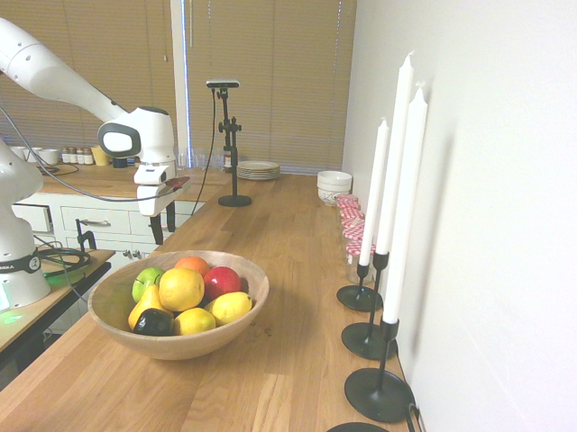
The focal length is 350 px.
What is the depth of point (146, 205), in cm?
85.2
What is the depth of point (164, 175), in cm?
87.6
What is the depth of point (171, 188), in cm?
97.2
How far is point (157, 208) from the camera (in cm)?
87.8
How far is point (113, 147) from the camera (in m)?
0.849
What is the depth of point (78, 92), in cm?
89.2
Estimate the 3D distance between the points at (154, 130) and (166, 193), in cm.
16.9
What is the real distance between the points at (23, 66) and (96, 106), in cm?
17.4
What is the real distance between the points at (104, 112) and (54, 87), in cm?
12.6
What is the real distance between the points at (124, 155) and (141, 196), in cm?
11.3
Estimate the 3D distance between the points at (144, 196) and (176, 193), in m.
0.163
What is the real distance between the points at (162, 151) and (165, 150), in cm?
0.7
